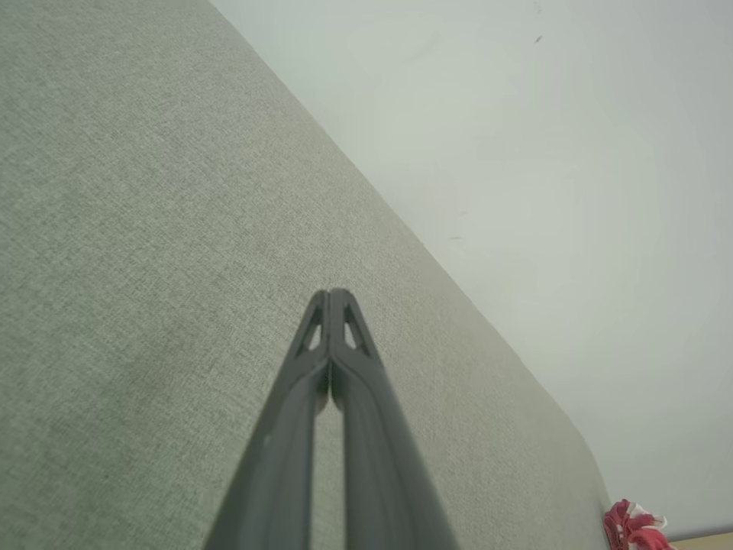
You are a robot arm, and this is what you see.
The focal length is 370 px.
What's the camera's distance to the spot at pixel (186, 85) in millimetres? Roughly 241 mm from the viewpoint.
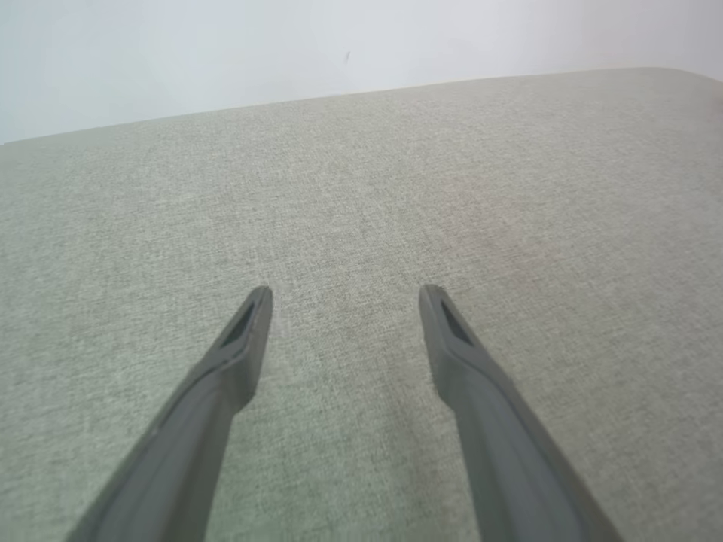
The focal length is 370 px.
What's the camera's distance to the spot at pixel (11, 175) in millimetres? Roughly 228 mm from the viewpoint.
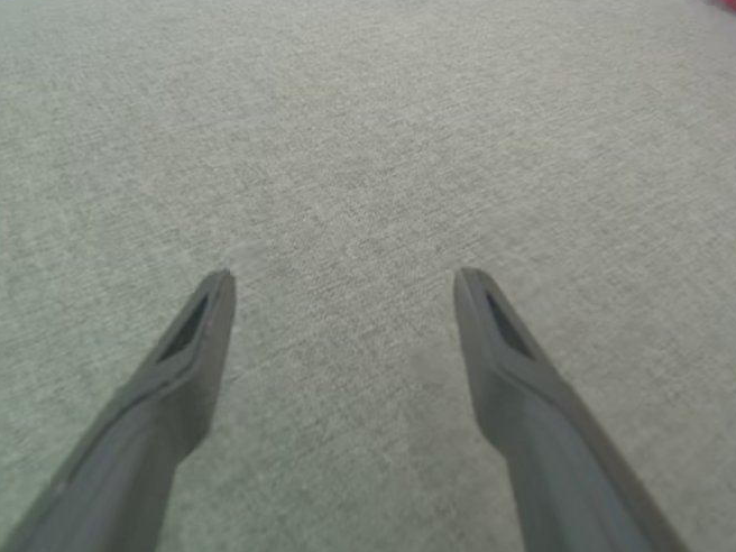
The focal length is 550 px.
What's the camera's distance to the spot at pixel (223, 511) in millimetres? Roughly 99 mm from the viewpoint.
